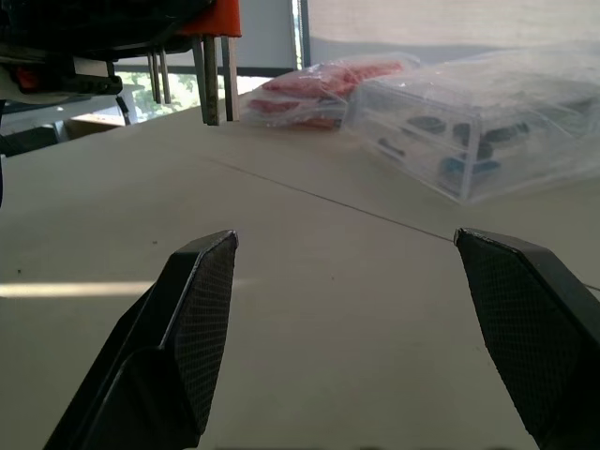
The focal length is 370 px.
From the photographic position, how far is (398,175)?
0.41 meters

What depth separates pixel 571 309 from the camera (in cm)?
6.1

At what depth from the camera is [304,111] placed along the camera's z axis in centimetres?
52.9

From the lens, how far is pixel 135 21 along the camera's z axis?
13.6 centimetres

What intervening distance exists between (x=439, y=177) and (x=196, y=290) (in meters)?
0.31

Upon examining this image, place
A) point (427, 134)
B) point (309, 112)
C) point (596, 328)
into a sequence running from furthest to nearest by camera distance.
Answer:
point (309, 112)
point (427, 134)
point (596, 328)

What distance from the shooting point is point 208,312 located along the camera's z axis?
0.248ft

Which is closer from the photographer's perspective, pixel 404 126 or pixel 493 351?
pixel 493 351

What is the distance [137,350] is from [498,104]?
1.205 feet

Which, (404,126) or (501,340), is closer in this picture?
(501,340)

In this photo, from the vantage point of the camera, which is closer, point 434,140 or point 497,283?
point 497,283

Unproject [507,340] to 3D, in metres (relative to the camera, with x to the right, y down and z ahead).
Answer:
(0.044, 0.024, 0.075)

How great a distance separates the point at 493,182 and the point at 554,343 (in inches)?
12.17

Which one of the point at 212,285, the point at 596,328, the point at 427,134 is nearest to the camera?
the point at 596,328

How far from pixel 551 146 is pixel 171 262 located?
376mm

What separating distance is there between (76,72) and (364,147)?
396 mm

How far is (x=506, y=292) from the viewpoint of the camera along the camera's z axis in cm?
7.6

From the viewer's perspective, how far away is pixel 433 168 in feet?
1.12

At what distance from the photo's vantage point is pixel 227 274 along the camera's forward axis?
92mm

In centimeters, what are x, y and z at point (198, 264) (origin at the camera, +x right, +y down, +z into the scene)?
(-1.9, 0.8, 7.4)

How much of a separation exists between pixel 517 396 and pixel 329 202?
0.997ft

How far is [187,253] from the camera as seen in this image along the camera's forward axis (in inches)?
3.03

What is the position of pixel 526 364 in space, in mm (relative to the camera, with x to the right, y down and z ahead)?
(44, 26, 69)
